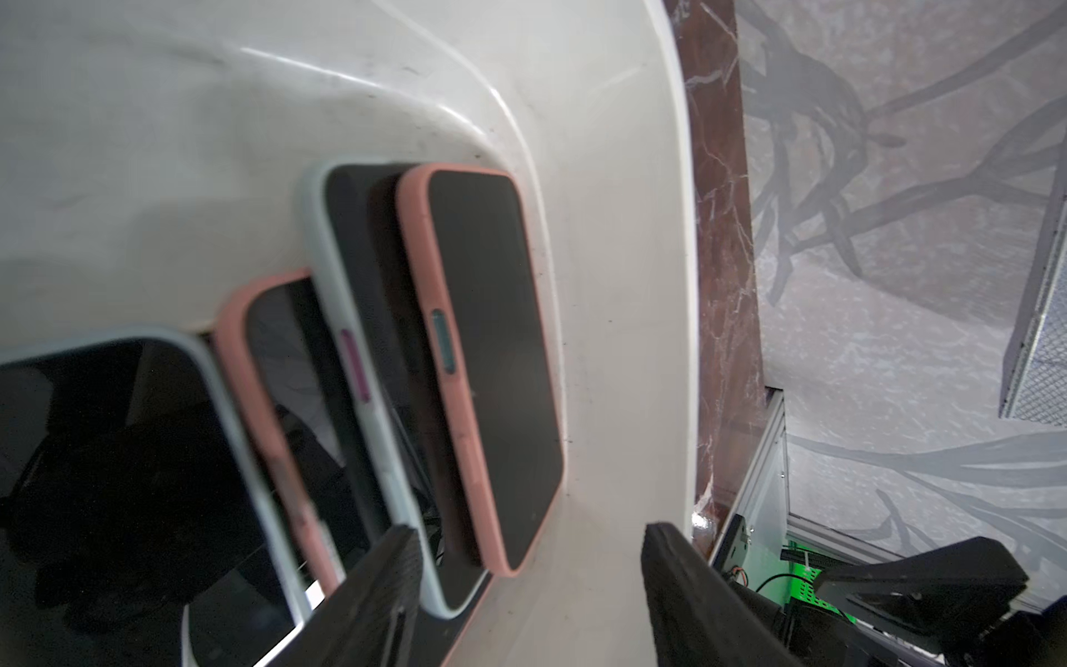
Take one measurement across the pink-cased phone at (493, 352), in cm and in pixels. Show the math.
Actual size ≈ 14.3 cm
Opposite edges: (447, 164), (538, 537)
Size in pixels = √((538 − 447)² + (537 − 164)²) = 384 px
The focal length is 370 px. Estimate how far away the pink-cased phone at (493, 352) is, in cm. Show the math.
Distance from the camera = focal length × actual size / size in pixels = 370 × 14.3 / 384 = 13.8 cm
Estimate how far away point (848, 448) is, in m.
0.579
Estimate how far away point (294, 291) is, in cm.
9.9
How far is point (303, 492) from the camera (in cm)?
10.3
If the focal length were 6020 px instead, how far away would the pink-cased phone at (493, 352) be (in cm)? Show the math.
Distance from the camera = focal length × actual size / size in pixels = 6020 × 14.3 / 384 = 224.2 cm
